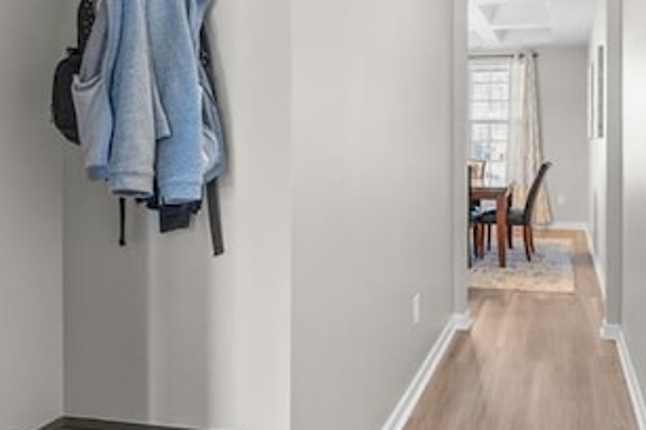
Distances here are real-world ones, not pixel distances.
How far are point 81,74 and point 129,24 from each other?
179mm

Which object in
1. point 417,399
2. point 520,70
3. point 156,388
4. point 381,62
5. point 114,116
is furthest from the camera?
point 520,70

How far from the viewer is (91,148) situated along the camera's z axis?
56.8 inches

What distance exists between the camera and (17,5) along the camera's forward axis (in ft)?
5.37

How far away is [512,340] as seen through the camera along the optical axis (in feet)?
10.9

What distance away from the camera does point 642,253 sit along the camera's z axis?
2.20 metres

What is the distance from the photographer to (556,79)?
732 centimetres

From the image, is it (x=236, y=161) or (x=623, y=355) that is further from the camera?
(x=623, y=355)

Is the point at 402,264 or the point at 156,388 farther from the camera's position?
the point at 402,264

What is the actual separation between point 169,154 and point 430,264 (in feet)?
6.18

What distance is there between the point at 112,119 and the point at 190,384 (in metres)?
0.71

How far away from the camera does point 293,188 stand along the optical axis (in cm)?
150

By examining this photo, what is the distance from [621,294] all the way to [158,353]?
255 cm

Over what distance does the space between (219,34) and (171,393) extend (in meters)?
0.94

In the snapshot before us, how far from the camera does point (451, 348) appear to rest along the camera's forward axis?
3299 mm

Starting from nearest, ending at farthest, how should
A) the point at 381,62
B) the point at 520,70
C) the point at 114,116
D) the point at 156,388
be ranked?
the point at 114,116 → the point at 156,388 → the point at 381,62 → the point at 520,70

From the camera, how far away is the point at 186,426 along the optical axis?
1.69m

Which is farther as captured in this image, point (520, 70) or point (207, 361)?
point (520, 70)

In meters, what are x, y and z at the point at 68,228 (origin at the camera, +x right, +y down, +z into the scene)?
(-0.66, 0.02, 1.80)

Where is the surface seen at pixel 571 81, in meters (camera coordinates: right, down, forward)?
(3.41, -1.83, 7.25)

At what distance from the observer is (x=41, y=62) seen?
1709mm

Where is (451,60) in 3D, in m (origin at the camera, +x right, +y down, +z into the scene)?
(0.79, -0.95, 3.38)

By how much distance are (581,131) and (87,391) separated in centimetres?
705
